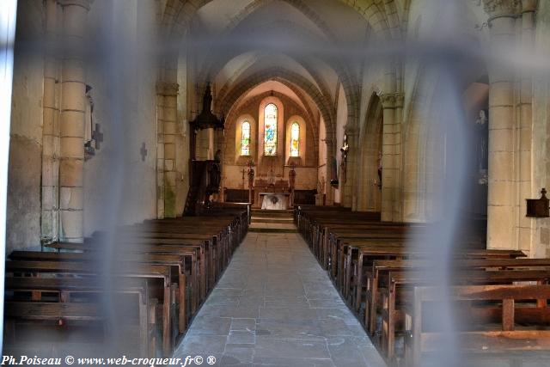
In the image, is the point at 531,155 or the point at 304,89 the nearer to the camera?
the point at 531,155

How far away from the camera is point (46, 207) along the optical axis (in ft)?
17.6

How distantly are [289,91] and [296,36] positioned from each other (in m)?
11.3

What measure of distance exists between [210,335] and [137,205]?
5.31 metres

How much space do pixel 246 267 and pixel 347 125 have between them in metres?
10.0

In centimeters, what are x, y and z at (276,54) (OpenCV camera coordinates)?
(6, -620, 2095)

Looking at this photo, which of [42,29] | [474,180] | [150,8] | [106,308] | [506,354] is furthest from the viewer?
[474,180]

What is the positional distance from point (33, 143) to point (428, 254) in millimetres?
4871

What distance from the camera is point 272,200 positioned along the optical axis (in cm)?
2373

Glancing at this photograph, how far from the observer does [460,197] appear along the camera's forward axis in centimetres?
154

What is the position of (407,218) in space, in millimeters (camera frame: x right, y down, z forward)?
(3263, 866, 10703)

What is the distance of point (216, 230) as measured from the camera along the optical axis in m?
7.21

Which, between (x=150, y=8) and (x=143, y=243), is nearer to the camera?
(x=143, y=243)

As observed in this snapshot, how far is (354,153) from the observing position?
17.0 m

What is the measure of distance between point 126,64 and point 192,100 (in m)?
13.0

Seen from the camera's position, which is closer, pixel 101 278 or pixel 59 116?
pixel 101 278

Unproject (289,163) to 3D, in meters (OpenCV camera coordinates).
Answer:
(0.96, -1.33, 29.36)

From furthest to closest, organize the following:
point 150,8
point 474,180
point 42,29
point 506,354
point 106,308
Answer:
1. point 474,180
2. point 150,8
3. point 42,29
4. point 506,354
5. point 106,308

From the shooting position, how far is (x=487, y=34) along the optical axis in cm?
645

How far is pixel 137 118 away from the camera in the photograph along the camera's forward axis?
29.5 ft

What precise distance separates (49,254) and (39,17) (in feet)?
9.23

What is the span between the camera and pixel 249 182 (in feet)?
84.5
